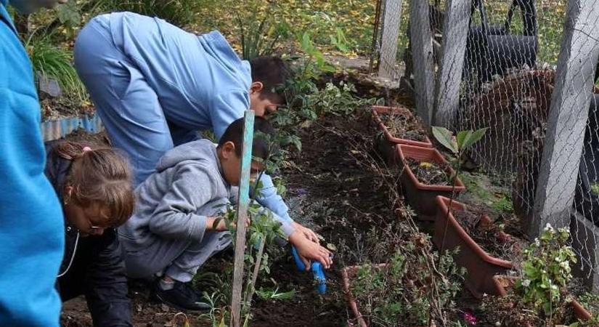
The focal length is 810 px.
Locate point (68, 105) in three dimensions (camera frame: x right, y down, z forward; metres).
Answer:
(-1.54, -0.39, 5.44)

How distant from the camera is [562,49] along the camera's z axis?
3.96 metres

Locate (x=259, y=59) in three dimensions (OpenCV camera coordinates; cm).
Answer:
(-19, -51, 398)

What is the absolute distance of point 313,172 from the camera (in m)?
5.32

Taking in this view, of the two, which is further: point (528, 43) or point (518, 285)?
point (528, 43)

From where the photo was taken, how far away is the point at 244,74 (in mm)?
3779

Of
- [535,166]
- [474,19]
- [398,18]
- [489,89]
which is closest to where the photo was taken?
[535,166]

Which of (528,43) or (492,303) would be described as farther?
(528,43)

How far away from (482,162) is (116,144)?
98.7 inches

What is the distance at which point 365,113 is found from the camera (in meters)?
6.09

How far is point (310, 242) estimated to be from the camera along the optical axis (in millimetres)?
3230

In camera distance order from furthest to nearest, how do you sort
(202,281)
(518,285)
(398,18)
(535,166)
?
1. (398,18)
2. (535,166)
3. (202,281)
4. (518,285)

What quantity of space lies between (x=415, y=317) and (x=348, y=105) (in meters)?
3.32

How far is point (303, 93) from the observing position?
3.72 meters

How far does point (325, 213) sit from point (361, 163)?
744mm

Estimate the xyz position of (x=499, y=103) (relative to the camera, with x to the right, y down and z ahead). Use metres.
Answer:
(1.25, -0.37, 5.10)

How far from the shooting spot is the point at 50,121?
511 cm

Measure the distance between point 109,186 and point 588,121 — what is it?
2.62m

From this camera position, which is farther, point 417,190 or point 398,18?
point 398,18

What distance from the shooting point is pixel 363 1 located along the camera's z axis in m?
12.1

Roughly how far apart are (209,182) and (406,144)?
80.3 inches

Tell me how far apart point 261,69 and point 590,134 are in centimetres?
164

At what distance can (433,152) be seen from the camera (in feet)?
16.4
